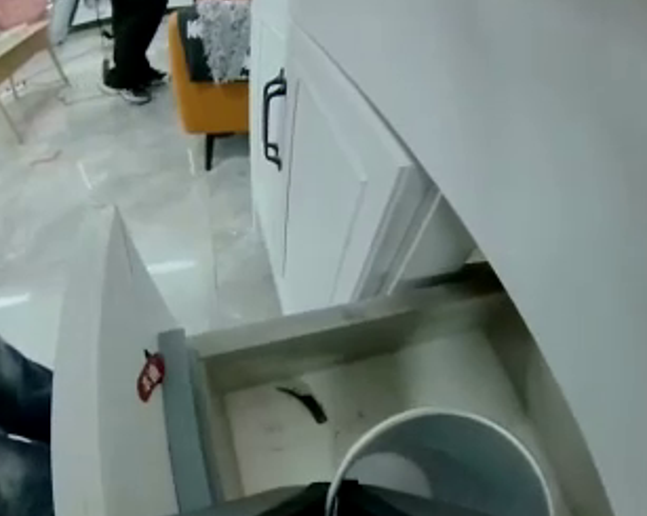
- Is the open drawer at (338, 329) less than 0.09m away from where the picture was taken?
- no
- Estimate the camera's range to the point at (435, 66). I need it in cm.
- ~11.3cm
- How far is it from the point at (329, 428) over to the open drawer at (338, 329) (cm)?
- ~6.8cm
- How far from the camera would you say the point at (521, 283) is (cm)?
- ~8.7cm
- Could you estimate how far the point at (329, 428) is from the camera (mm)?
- ~176mm
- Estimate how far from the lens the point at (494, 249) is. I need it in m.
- ~0.098m
